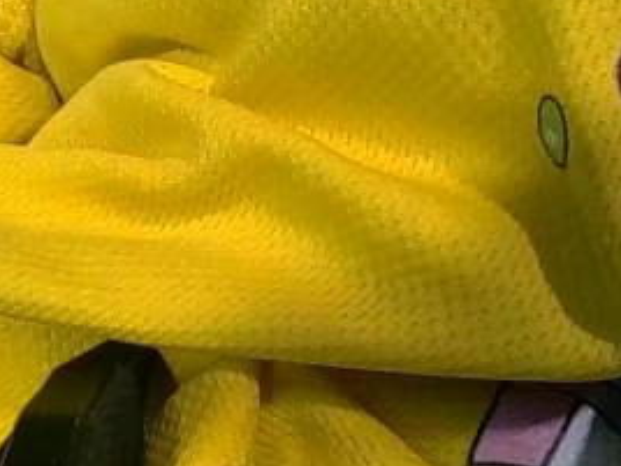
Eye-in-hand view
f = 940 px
Along the camera's viewing axis, the spot at pixel 26,188 is 9.7 centimetres out.
From the lens, the spot at pixel 397,200 is about 8.6 centimetres away.
From the camera's viewpoint, the closer of the spot at pixel 455,186 and the spot at pixel 191,17 is the spot at pixel 455,186.
